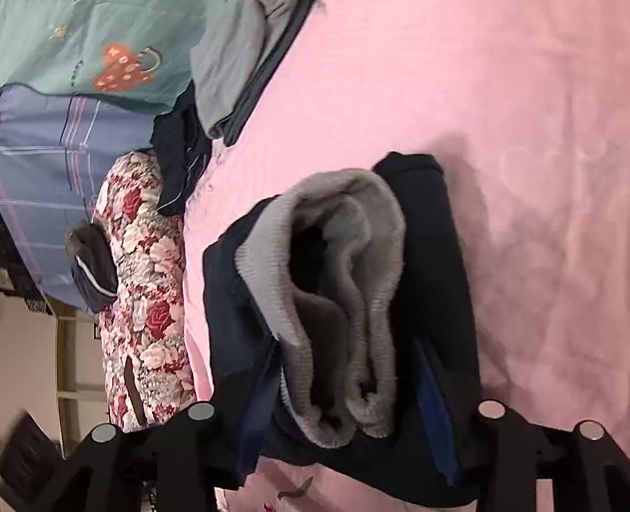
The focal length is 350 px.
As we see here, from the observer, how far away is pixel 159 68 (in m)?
0.604

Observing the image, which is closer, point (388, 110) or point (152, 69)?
point (388, 110)

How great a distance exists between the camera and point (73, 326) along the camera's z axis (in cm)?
225.1

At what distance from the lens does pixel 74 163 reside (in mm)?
767

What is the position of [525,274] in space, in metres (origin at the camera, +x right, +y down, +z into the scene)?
(0.079, 0.007, 0.115)

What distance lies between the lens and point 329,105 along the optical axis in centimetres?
26.7

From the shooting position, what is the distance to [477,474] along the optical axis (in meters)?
0.062

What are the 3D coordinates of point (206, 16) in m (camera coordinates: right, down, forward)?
(-0.209, -0.434, 0.506)

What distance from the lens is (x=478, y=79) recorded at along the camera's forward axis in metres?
0.141

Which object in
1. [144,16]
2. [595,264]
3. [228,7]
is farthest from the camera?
[144,16]

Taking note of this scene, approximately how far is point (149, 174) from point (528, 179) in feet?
2.546

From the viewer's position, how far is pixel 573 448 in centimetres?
5.7

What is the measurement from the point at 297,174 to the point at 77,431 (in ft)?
8.927

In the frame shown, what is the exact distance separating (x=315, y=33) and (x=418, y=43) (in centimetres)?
17.6

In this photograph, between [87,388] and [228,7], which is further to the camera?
[87,388]

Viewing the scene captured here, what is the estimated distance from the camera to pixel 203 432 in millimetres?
74

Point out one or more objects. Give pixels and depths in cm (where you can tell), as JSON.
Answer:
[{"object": "floral pillow", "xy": [144, 272], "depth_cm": 64.2}, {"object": "sheet", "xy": [609, 170], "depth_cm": 8.6}, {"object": "dark navy garment", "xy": [184, 153], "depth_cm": 59.5}, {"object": "blue plaid pillow", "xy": [42, 170]}]

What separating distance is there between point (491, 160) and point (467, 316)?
0.068 metres
